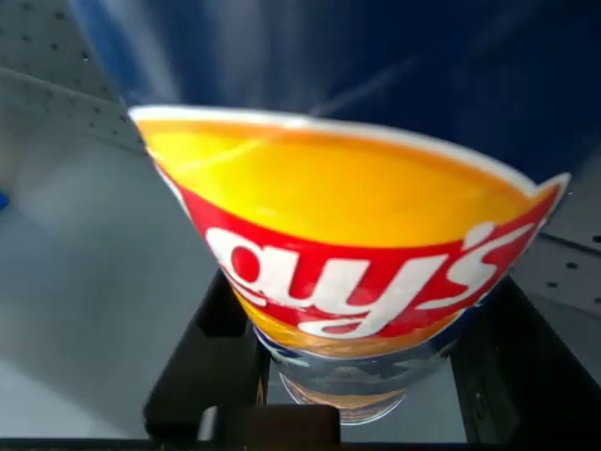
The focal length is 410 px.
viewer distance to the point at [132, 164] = 34 centimeters
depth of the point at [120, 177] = 33 centimeters
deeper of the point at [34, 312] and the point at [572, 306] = the point at [34, 312]
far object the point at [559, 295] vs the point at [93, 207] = the point at [93, 207]
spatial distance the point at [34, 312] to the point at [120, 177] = 11 centimeters
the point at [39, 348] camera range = 27 centimeters
